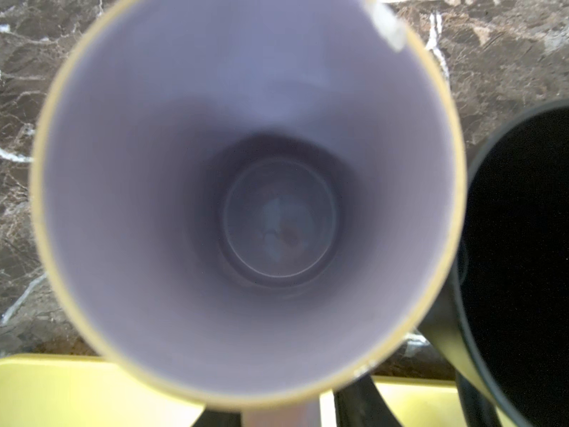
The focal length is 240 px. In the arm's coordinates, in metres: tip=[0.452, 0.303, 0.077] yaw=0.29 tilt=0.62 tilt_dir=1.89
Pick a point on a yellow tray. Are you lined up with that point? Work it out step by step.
Yellow tray: pixel (25, 390)
Spot straight below the gripper: (296, 311)
Gap right in the picture ≈ -0.163 m
Gap up in the picture ≈ -0.040 m
Picture right, in the arm's axes = (cos(yaw), sin(yaw)) = (cos(0.29), sin(0.29)) = (0.958, 0.286)
Picture up, in the arm's axes = (-sin(yaw), cos(yaw)) = (-0.286, 0.958)
Move = gap right * picture right + gap up * picture up = -0.163 * (0.958, 0.286) + (-0.040) * (-0.286, 0.958) = (-0.145, -0.085) m
Target = tip + move = (0.452, 0.303) + (-0.145, -0.085) = (0.307, 0.218) m
Distance to move = sqrt((-0.145)^2 + (-0.085)^2) = 0.168 m
Lined up (within 0.02 m)? 0.168 >= 0.02, so no
